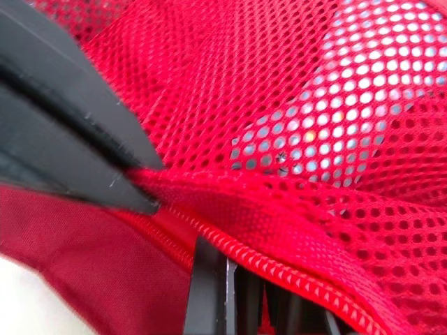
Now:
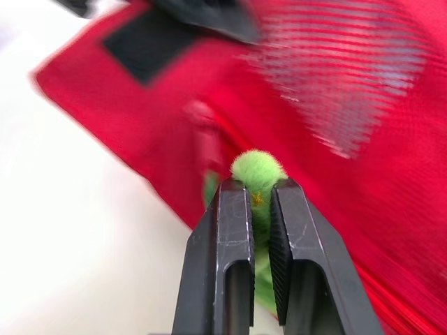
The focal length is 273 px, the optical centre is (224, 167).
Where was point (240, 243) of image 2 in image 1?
moved
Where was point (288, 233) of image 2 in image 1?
on the gripper
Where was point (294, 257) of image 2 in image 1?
on the gripper
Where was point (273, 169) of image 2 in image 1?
moved
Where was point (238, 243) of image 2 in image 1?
moved
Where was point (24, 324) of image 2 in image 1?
out of view
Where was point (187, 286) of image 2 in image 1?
on the gripper
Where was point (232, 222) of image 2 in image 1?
moved
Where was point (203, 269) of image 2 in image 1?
on the gripper
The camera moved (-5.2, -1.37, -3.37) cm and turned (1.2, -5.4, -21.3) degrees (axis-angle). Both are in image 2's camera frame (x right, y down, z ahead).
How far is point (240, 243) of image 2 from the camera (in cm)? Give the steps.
Same point in image 1: it moved, so can't triangulate
Estimated depth ≈ 6.1 cm
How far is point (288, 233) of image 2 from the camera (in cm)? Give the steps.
Same point in image 1: it moves with the camera, so can't triangulate
Estimated depth ≈ 6.4 cm
